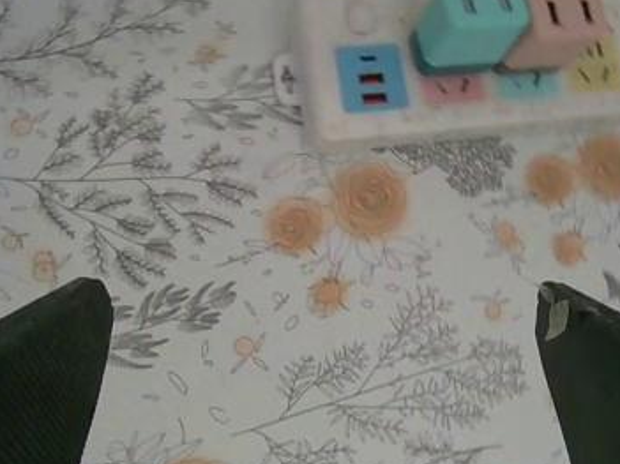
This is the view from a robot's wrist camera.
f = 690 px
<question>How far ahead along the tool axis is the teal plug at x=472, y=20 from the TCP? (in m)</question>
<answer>0.177 meters</answer>
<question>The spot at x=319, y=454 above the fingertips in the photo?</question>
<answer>No</answer>
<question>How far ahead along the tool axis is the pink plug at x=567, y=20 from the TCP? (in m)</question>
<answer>0.190 meters</answer>
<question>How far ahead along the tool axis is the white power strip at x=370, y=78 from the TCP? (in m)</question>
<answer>0.185 meters</answer>
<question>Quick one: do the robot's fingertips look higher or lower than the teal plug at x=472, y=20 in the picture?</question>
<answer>Lower</answer>
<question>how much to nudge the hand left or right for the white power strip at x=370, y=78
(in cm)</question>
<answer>Right: 2.3 centimeters</answer>
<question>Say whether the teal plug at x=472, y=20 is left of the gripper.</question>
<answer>No</answer>
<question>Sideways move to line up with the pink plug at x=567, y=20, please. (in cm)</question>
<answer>Right: 11.3 centimeters</answer>
